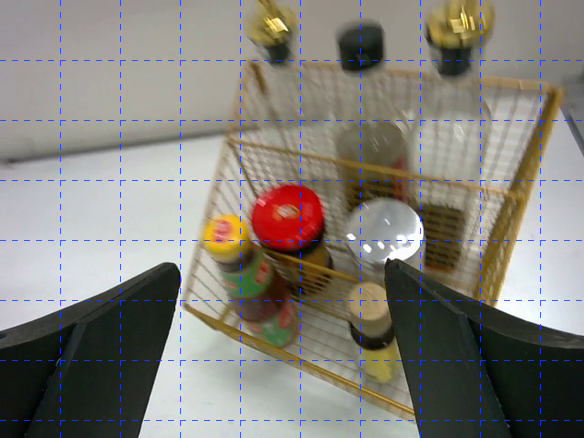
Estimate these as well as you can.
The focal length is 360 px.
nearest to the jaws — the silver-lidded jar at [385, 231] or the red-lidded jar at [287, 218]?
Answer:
The nearer one: the silver-lidded jar.
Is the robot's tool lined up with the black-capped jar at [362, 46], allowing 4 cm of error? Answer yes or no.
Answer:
No
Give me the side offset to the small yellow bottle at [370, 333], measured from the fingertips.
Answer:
Probably 5.8 cm right.
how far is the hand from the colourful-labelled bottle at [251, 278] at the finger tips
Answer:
The colourful-labelled bottle at [251, 278] is 13.2 cm away.
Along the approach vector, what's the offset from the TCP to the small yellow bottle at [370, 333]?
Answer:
Roughly 1.9 cm ahead of the tips.
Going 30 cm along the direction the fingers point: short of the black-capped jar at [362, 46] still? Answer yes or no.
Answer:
No
